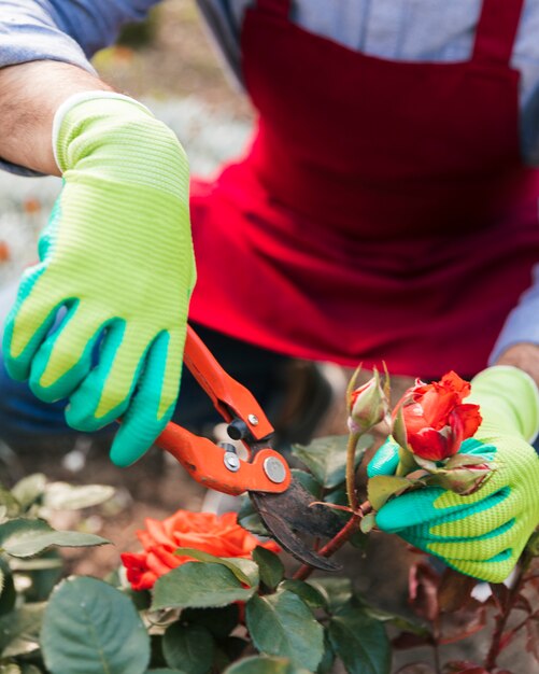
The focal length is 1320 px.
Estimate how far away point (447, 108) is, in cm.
103.8
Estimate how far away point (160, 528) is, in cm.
79.3
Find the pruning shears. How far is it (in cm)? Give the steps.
Pixel: (251, 471)
Opposite edges: (184, 352), (328, 570)
Size in pixels = sqrt((328 - 184)^2 + (570 - 352)^2) = 261 px
Actual size: about 15.0 cm
Depth = focal length * actual size / size in pixels = 1320 * 15.0 / 261 = 75.9 cm
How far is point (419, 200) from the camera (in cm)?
110.4
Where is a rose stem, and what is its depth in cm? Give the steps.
Pixel: (506, 613)
Opposite edges: (486, 669), (528, 551)
Size in pixels = sqrt((528 - 486)^2 + (669 - 551)^2) = 125 px
Actual size: about 7.8 cm
Depth = focal length * actual size / size in pixels = 1320 * 7.8 / 125 = 82.4 cm
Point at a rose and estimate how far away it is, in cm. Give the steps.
Pixel: (186, 537)
Opposite edges: (122, 560), (271, 541)
Size in pixels = sqrt((271 - 122)^2 + (560 - 541)^2) = 150 px
Actual size: about 8.9 cm
Depth = focal length * actual size / size in pixels = 1320 * 8.9 / 150 = 78.3 cm
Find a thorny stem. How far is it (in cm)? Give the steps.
Pixel: (353, 507)
Opposite edges: (303, 579), (360, 434)
Size in pixels = sqrt((360 - 303)^2 + (579 - 434)^2) = 156 px
Actual size: about 8.8 cm
Depth = focal length * actual size / size in pixels = 1320 * 8.8 / 156 = 74.5 cm
